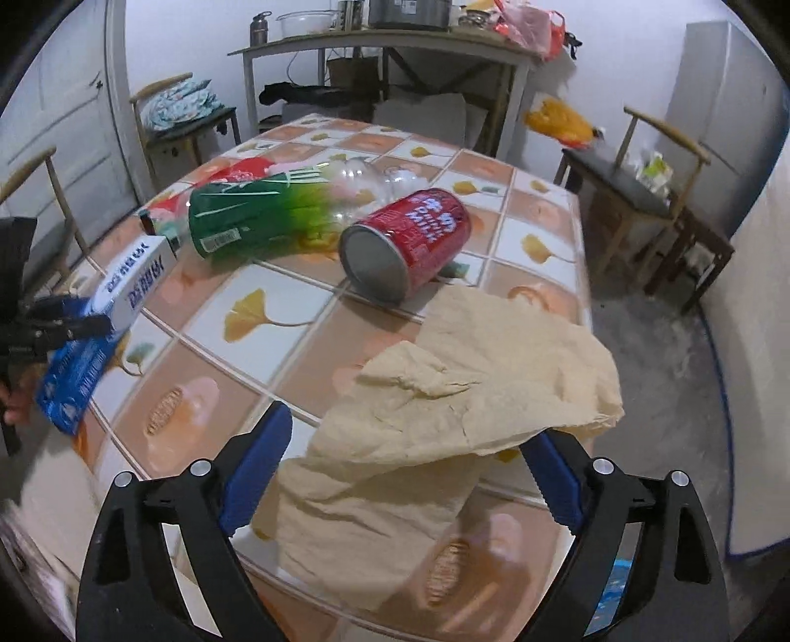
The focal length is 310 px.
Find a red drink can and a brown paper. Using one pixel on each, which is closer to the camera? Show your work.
Red drink can: at (393, 250), depth ≈ 19.6 cm
Brown paper: at (407, 489), depth ≈ 13.9 cm
Depths: 13.9 < 19.6
Closer: brown paper
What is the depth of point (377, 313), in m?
0.239
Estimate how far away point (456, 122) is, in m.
1.180
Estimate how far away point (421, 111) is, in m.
1.136
